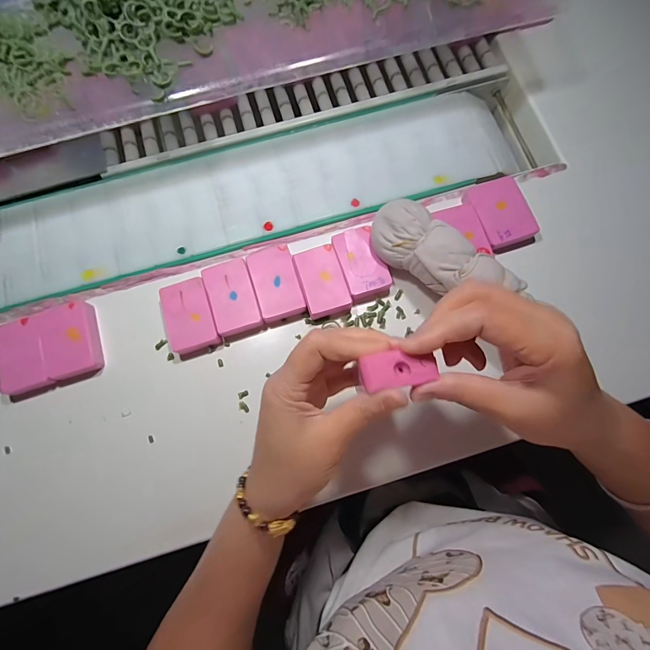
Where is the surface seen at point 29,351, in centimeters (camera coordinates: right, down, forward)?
(-27.9, 2.5, 32.3)

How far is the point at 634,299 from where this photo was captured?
97.3 centimetres

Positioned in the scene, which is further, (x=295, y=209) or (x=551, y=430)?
(x=295, y=209)

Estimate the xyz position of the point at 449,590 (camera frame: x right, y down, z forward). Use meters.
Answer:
(0.075, 0.159, 0.205)

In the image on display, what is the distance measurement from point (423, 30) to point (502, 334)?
0.300 metres

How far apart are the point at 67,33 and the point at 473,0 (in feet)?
1.169

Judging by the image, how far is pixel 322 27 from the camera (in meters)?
0.302

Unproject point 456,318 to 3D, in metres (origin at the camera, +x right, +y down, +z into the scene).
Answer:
(0.072, -0.003, 0.186)

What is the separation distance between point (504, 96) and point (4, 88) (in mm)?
533

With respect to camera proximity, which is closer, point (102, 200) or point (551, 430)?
point (551, 430)

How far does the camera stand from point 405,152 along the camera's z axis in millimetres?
378

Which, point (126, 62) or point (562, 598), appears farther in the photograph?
point (126, 62)

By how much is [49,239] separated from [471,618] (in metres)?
0.480

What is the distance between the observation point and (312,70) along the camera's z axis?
0.994 ft

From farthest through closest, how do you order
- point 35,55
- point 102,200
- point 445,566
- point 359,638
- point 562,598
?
point 102,200, point 35,55, point 445,566, point 359,638, point 562,598

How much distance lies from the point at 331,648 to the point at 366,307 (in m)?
0.259

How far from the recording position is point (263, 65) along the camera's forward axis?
0.986ft

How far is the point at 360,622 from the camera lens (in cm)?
21.6

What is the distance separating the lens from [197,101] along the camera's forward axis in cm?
30.0

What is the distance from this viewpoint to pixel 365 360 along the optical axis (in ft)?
0.659

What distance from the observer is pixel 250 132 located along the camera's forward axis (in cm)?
40.0

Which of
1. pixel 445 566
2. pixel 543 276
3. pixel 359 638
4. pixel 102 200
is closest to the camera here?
pixel 359 638

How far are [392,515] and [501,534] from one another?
0.370 ft
